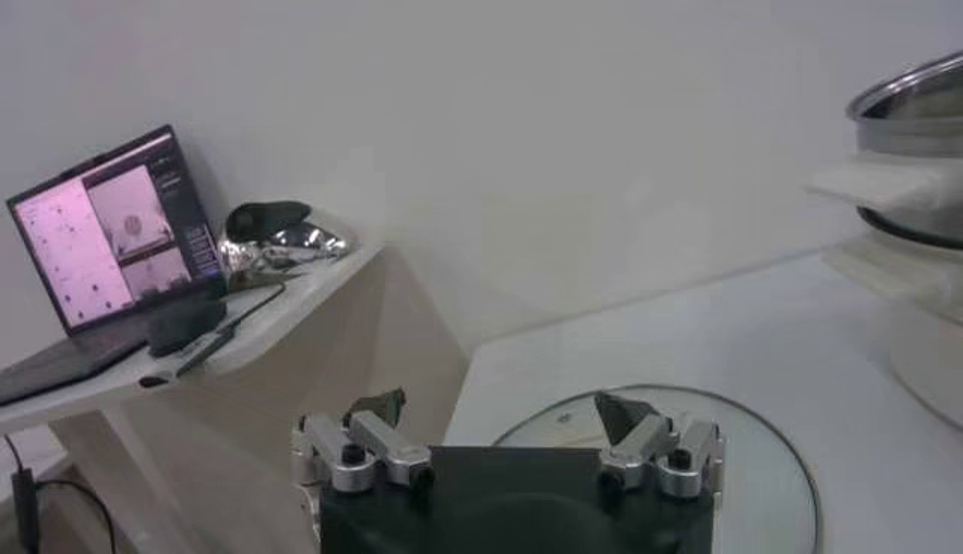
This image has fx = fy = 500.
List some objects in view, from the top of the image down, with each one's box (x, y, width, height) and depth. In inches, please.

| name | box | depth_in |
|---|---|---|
| shiny silver object | [847, 51, 116, 106] | 15.2 |
| laptop | [0, 126, 224, 279] | 30.1 |
| shiny silver object | [218, 208, 137, 67] | 27.1 |
| round glass lid | [495, 385, 327, 169] | 13.7 |

